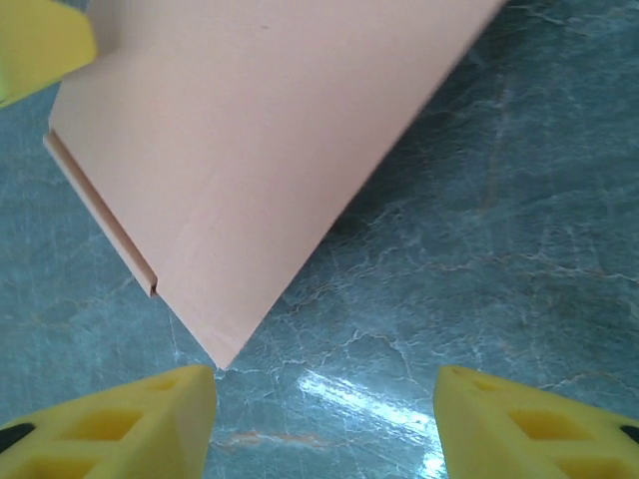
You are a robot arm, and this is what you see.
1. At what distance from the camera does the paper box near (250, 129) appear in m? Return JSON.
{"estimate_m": 0.114}
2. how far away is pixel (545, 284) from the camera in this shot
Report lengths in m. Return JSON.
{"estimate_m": 0.113}
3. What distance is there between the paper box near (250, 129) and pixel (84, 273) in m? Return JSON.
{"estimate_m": 0.186}
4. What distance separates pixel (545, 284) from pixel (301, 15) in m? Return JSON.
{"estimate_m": 0.102}
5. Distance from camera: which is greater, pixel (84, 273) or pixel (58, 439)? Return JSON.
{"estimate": "pixel (84, 273)"}
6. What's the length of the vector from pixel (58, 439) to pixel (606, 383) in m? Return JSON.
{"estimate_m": 0.128}
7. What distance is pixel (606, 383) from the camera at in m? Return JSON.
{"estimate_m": 0.106}
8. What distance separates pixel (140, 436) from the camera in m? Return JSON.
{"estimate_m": 0.062}
